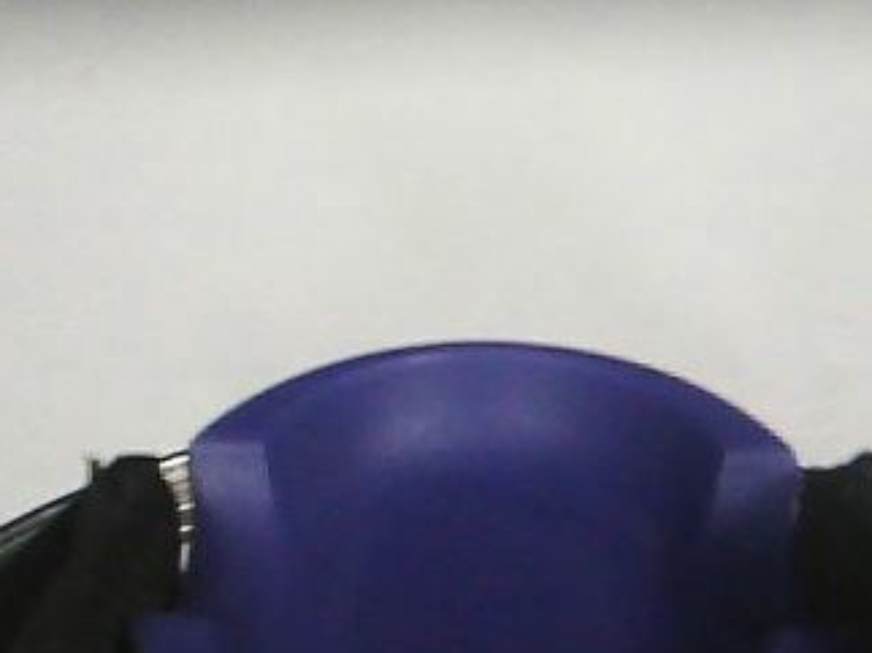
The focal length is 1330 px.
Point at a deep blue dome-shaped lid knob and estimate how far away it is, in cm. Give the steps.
Position in the image: (480, 627)
Edges: (177, 604), (794, 604)
Apparent span = 794 - 177 = 617 px
Actual span ≈ 5.0 cm
Depth = focal length × actual span / apparent span = 1330 × 5.0 / 617 = 10.8 cm
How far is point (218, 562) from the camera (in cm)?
11.0
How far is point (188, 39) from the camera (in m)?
0.387
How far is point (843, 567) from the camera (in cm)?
10.2
